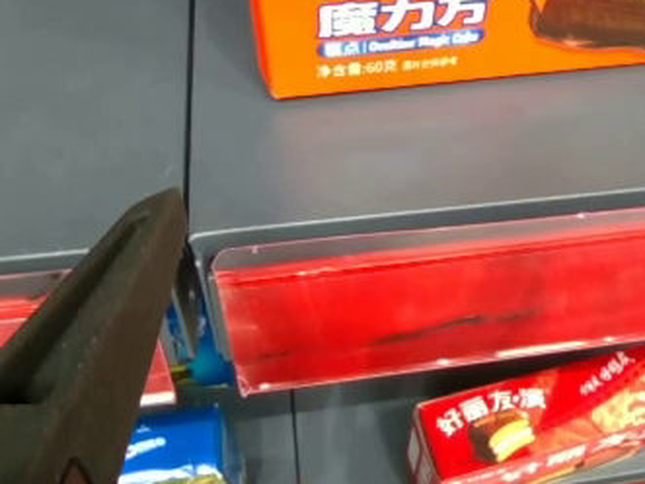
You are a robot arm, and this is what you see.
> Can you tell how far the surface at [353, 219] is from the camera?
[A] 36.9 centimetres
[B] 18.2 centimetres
B
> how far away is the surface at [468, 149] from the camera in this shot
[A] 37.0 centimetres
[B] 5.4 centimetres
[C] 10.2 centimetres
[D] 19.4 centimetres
D
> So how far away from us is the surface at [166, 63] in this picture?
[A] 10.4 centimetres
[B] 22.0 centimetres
B
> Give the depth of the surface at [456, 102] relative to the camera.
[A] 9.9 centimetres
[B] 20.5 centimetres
B
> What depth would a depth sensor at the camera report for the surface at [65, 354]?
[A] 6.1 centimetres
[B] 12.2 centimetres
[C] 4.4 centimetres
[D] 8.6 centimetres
D
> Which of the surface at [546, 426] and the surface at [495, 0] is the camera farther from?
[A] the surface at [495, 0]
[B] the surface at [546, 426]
B
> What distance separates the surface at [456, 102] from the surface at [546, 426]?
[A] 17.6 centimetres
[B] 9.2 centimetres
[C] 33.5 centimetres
C
